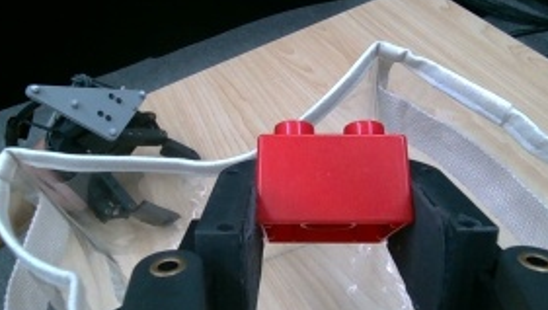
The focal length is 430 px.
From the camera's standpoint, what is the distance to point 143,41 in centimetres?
139.7

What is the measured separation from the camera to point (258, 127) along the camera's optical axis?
0.49 m

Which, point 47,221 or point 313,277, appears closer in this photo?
point 47,221

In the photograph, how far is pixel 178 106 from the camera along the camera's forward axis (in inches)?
21.05

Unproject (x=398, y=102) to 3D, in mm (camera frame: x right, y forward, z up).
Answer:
(72, 243, 30)

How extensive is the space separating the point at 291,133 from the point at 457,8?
0.59 m

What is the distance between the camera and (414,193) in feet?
0.29

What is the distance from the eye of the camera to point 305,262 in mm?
376

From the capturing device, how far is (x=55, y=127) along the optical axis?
1.177 feet

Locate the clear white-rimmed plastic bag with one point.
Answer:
(465, 104)

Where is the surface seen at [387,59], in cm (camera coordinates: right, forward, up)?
(6.1, 22.5, 5.1)

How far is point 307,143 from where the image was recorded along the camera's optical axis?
9.4 cm

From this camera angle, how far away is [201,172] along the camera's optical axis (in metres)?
0.20

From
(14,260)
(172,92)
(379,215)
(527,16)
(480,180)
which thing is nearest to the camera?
(379,215)

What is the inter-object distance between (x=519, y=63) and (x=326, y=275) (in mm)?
358

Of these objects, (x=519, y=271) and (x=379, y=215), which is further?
(x=379, y=215)

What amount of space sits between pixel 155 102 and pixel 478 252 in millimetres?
517

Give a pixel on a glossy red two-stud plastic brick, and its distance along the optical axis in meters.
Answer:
(330,180), 0.091 meters

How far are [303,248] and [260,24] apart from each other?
53.45 inches
